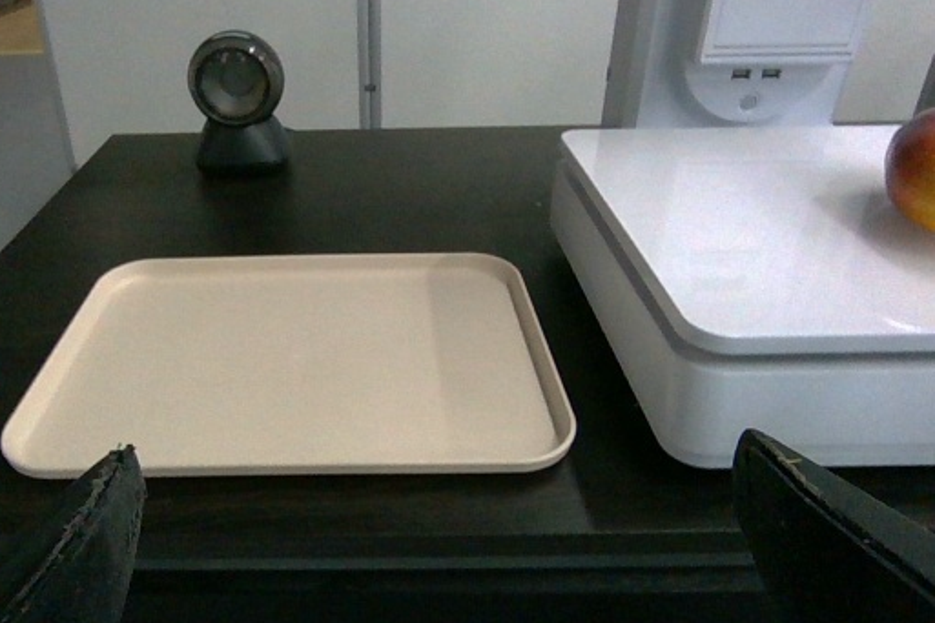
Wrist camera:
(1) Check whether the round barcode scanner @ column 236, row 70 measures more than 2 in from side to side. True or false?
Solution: True.
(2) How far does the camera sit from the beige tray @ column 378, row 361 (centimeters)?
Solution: Around 45.6 cm.
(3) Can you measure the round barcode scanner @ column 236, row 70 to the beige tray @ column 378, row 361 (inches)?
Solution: Around 14.9 in.
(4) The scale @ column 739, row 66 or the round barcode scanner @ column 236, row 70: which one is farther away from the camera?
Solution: The round barcode scanner.
